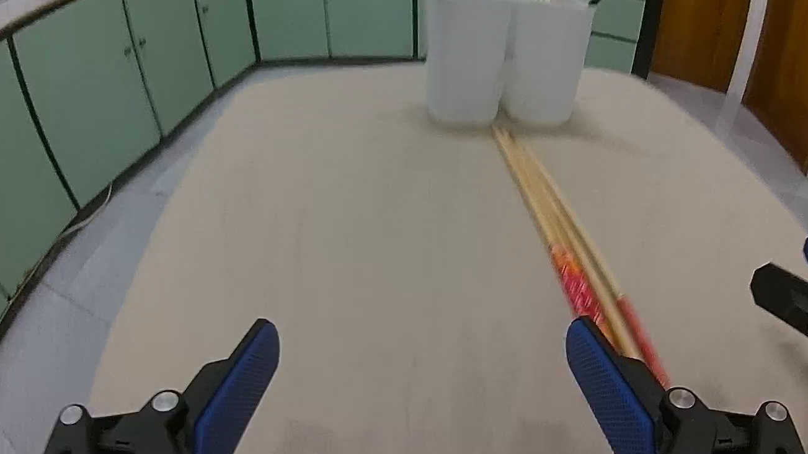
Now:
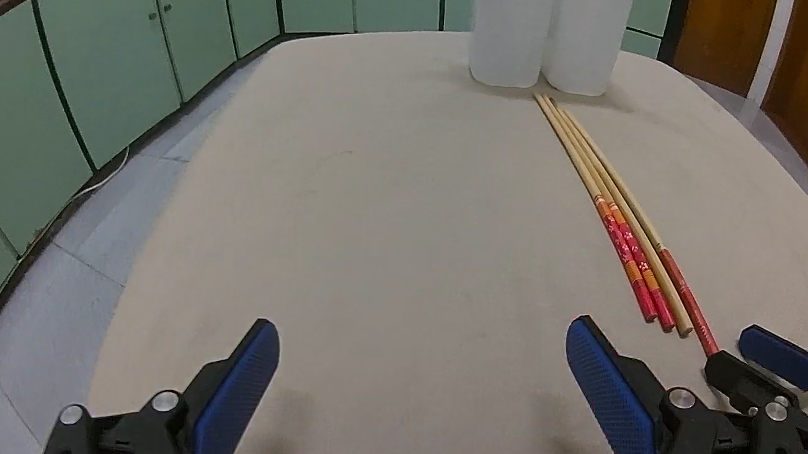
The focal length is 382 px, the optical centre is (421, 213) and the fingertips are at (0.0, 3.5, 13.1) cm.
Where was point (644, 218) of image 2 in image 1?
[602, 264]
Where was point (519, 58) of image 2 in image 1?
[476, 94]
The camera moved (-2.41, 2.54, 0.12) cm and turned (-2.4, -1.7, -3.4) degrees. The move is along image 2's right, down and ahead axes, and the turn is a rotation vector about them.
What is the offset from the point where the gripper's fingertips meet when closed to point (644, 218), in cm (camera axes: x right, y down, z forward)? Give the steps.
In image 1: (602, 264)
Lens distortion: too large to triangulate
Depth by eye ≈ 20.8 cm
Right of the camera ≈ 13.8 cm
Down from the camera ≈ 0.3 cm
From the fingertips = (right, down, depth) - fingertips = (13.8, 0.3, 20.8) - (0.0, 3.5, 13.1) = (13.8, -3.2, 7.7) cm
Between the fingers? no
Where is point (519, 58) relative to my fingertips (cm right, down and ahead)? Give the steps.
In image 1: (476, 94)
Lens distortion: too large to triangulate
Depth by eye ≈ 31.6 cm
Right of the camera ≈ 8.9 cm
Down from the camera ≈ -14.0 cm
From the fingertips = (right, down, depth) - fingertips = (8.9, -14.0, 31.6) - (0.0, 3.5, 13.1) = (8.9, -17.5, 18.5) cm
Between the fingers? no
